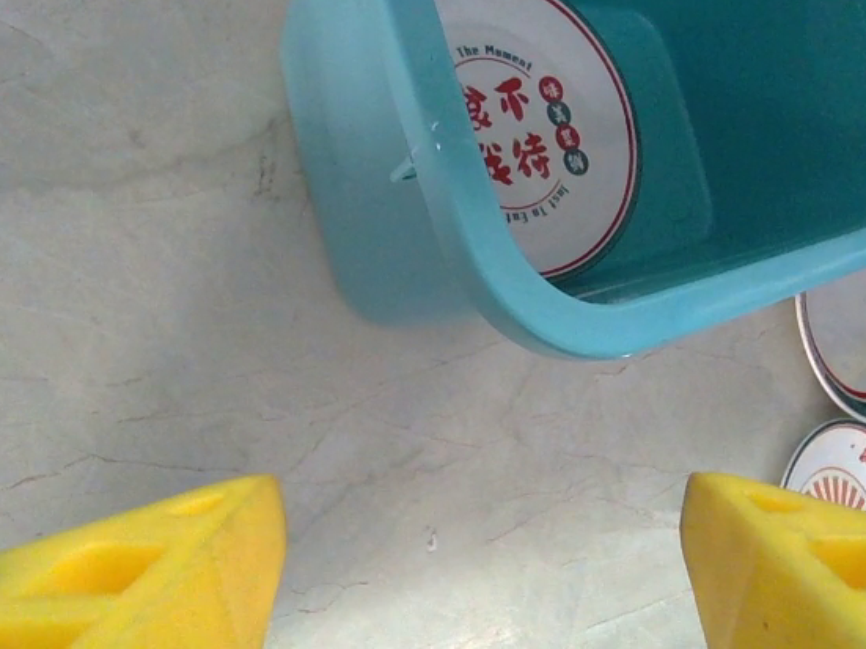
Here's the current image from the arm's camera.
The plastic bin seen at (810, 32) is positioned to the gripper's right.
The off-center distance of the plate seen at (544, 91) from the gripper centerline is 0.038 metres to the right.
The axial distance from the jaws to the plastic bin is 0.330 metres.
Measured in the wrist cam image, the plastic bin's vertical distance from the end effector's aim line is 0.041 metres up.
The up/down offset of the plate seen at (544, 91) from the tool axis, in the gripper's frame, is 0.011 metres up.
